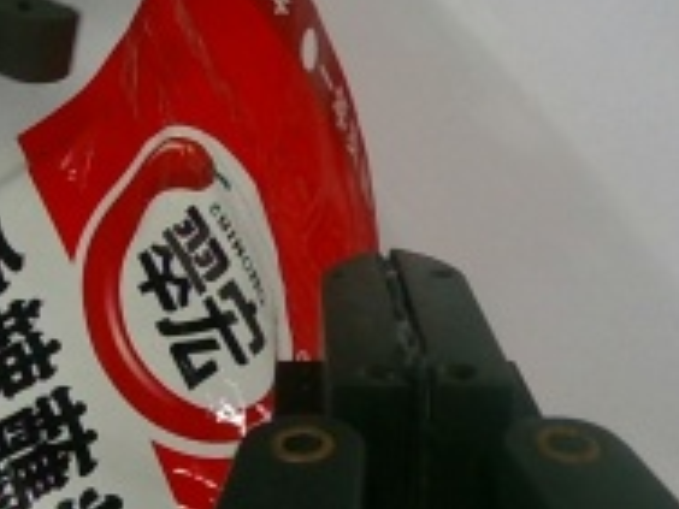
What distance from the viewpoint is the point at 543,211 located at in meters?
0.18

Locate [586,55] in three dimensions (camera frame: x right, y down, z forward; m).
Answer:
(0.058, -0.047, 0.188)

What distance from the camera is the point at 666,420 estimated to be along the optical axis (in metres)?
0.15

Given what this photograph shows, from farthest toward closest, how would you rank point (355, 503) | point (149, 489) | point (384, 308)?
point (149, 489), point (384, 308), point (355, 503)

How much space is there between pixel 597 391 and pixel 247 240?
0.277 feet

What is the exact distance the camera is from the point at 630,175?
0.568 feet

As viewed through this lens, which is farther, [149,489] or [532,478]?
[149,489]

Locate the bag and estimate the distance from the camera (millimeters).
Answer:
[95,290], 194 millimeters

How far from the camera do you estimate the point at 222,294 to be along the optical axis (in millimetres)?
183

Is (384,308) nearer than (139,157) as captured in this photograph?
Yes

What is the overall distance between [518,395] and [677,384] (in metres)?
0.09

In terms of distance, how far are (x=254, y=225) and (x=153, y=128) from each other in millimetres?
47

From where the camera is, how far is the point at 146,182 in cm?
20.4

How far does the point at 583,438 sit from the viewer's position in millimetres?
73

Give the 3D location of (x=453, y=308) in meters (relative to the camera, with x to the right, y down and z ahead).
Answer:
(0.013, 0.006, 0.094)

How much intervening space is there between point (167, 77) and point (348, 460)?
0.521 feet

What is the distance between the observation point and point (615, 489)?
66mm

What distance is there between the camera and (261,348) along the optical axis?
17.4 centimetres
